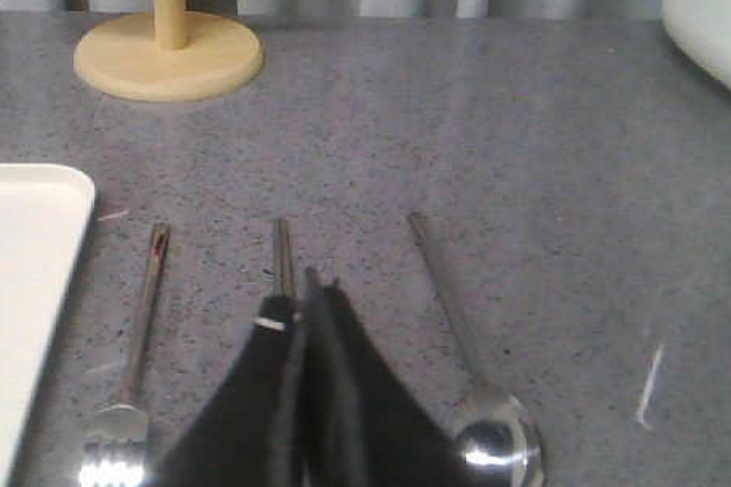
Question: Figure out whether the silver fork at (112, 471) lies left or right of the hand.
Answer: left

Question: I need to know whether the spoon at (498, 444) is less than 50 cm from the hand's fingertips. True or false?
Answer: true

Question: how far is the silver fork at (112, 471) in front of gripper along the direction its pointing
(in centimetres) Digits only.
Answer: 14.7

